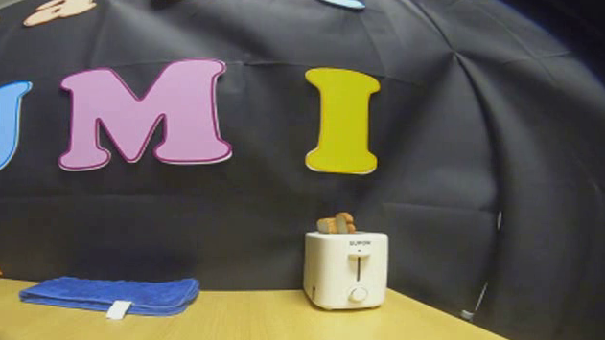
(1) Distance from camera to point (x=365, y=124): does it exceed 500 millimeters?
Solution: Yes.
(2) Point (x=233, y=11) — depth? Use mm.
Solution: About 654 millimeters.
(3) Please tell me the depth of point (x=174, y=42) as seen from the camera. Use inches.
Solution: About 23.9 inches.
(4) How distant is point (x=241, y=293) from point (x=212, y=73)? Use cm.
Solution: About 55.7 centimeters.
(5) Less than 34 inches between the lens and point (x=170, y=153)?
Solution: Yes.
